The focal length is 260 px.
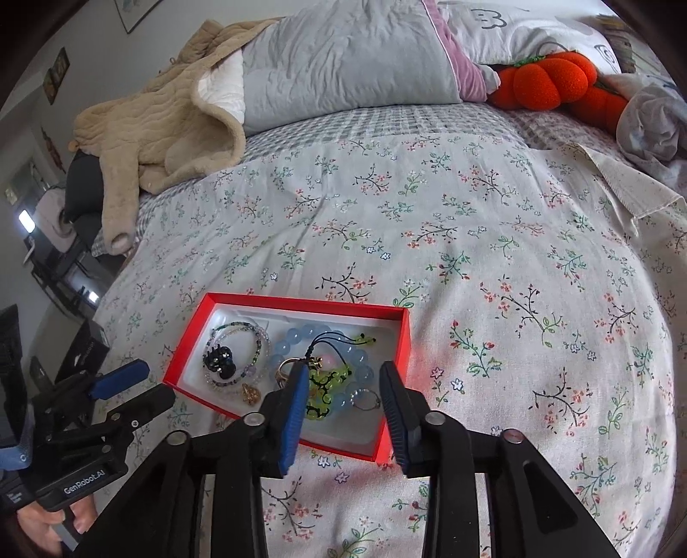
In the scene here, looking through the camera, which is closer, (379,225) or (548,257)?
(548,257)

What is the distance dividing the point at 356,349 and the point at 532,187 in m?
0.32

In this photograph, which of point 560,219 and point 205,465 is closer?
point 205,465

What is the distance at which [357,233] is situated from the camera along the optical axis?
0.28 m

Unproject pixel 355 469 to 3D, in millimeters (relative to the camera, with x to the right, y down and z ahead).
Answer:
(8, 116, 158)

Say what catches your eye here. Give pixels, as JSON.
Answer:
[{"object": "black box", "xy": [84, 351]}, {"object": "orange pumpkin plush", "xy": [549, 81]}, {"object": "thin ring", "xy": [367, 400]}]

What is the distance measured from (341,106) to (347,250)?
1.700 feet

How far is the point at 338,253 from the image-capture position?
273 mm

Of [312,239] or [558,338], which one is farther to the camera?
[312,239]

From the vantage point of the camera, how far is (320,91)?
0.50 meters

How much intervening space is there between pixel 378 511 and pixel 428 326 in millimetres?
145

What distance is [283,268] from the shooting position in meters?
0.28

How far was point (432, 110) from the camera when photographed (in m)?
0.46

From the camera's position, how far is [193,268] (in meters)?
0.35

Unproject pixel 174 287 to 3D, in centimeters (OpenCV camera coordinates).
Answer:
(-25.8, -2.3, 34.1)

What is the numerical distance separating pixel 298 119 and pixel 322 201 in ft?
1.40

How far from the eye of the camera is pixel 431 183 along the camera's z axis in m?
0.32

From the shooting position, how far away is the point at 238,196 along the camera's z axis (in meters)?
0.44
